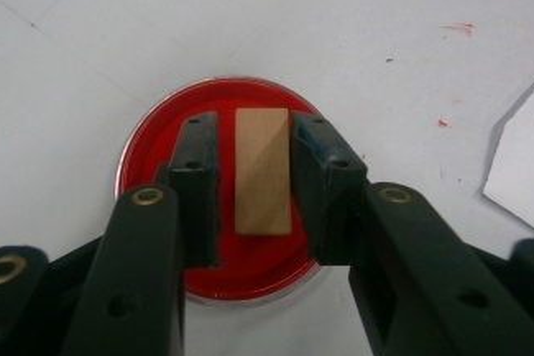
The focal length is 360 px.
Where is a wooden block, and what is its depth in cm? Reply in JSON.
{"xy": [262, 174], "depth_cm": 10.1}
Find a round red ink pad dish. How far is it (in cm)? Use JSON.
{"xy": [265, 263], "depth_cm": 11.5}
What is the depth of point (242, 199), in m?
0.101
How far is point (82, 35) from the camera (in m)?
0.151
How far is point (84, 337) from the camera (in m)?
0.044
